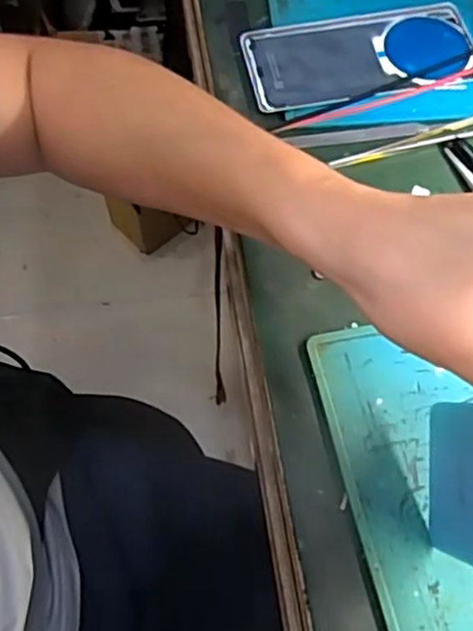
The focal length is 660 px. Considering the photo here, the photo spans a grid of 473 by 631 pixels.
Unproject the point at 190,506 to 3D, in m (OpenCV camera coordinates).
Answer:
(-0.042, 0.174, 0.598)

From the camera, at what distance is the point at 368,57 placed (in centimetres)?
48.2

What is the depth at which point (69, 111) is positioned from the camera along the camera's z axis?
1.145 ft

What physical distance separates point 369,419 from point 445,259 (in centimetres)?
15.7

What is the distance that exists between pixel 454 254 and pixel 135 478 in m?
0.436

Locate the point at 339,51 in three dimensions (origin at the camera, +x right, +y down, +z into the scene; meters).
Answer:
(0.074, -0.190, 0.484)

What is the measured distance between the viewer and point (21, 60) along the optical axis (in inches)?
14.10

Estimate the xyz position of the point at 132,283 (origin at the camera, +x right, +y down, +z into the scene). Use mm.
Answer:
(-200, -61, 1264)

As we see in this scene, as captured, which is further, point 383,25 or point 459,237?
point 383,25

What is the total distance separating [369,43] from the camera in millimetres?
487

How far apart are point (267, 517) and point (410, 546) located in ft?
0.567

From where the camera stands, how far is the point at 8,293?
1.254 m

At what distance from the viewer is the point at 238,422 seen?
1148 millimetres

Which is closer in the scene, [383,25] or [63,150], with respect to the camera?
[63,150]

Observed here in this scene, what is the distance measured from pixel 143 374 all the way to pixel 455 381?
87.8 cm

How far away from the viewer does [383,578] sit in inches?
13.16

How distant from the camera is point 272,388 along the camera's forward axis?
1.249 ft

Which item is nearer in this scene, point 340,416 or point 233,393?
point 340,416

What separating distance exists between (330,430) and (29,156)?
0.232 meters

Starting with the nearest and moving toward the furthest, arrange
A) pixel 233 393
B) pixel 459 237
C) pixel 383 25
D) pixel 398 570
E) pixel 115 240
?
pixel 459 237
pixel 398 570
pixel 383 25
pixel 233 393
pixel 115 240

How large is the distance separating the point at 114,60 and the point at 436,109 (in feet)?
0.738

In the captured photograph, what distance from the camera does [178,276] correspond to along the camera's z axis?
1257 millimetres

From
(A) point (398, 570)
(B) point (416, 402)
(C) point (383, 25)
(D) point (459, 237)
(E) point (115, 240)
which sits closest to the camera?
(D) point (459, 237)
